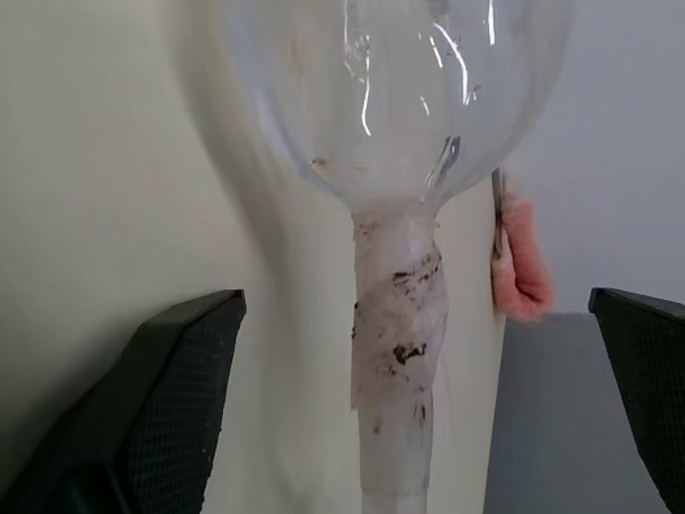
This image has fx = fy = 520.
In this picture, how far from the camera is the point at (277, 252)?
Answer: 12.7 centimetres.
Is the point at (296, 247) or the point at (419, 324) the nearer one?
Answer: The point at (419, 324).
The point at (171, 21) from the point at (596, 294), distance?
Answer: 9.7 centimetres.
